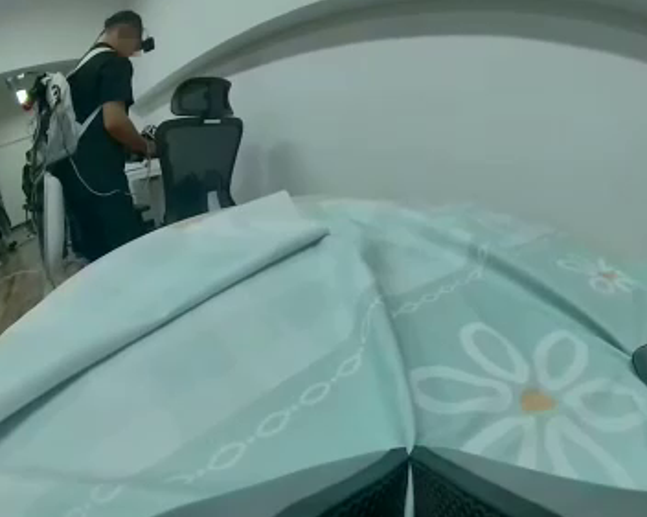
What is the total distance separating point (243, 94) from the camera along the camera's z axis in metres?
1.75

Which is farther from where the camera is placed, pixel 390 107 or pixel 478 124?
pixel 390 107

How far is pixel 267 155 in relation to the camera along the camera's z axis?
172.2 cm

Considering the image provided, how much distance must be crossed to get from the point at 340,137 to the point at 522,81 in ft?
2.65

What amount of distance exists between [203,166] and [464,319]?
1.56 meters

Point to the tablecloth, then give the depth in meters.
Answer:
(359, 346), 0.159 meters

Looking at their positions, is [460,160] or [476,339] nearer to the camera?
[476,339]

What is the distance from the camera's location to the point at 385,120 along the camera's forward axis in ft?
3.76

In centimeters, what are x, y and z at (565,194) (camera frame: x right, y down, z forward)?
(78.7, -26.4, 72.2)

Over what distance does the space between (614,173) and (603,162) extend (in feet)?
0.17

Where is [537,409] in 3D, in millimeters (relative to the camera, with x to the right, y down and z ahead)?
(112, 78, 103)

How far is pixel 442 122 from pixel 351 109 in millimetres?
439

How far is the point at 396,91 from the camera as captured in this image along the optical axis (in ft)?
3.53

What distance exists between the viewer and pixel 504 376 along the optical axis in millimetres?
124

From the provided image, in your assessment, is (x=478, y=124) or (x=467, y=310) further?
(x=478, y=124)

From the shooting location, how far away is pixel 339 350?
0.16 meters

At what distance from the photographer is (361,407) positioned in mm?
128

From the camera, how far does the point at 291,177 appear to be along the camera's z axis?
1.63 metres
